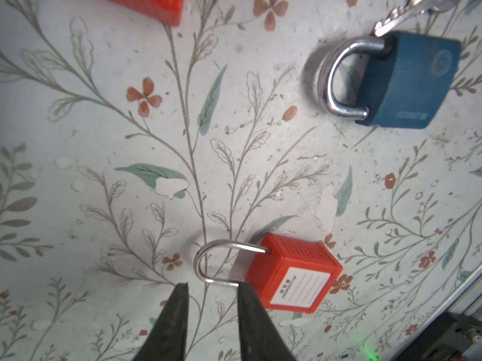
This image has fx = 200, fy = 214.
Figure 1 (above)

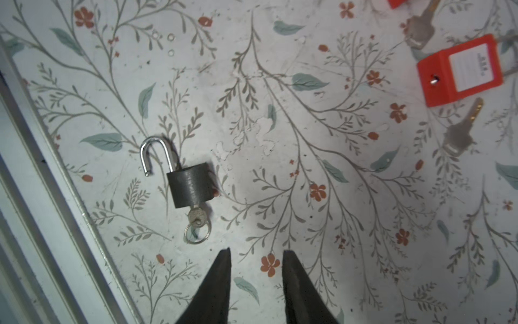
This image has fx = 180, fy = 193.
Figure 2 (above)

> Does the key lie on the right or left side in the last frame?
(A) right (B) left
(A)
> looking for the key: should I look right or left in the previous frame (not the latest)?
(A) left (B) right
(B)
